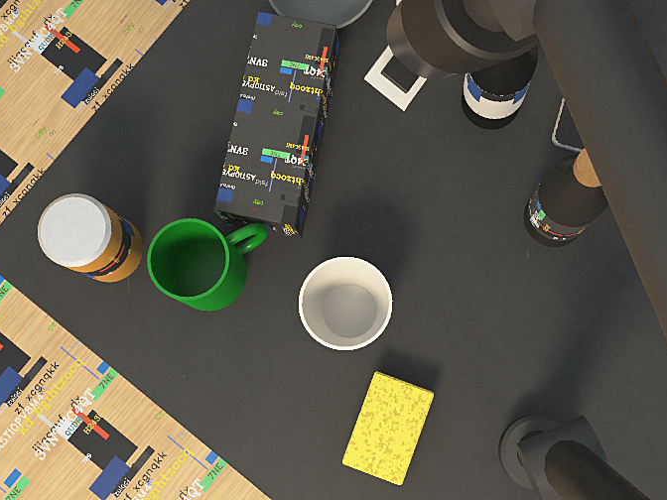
- Report the depth value at the can seen at <89, 238>.
a. 1747 mm
b. 930 mm
- b.
- Does the spot at <569, 126> lie beyond 420 mm of the camera?
a. Yes
b. No
- a.
- So is the cup seen at <345, 303> further from the camera than 2000 mm, would you say?
a. Yes
b. No
- b.
- Camera distance of the spot at <279, 181>?
a. 565 mm
b. 973 mm
- b.
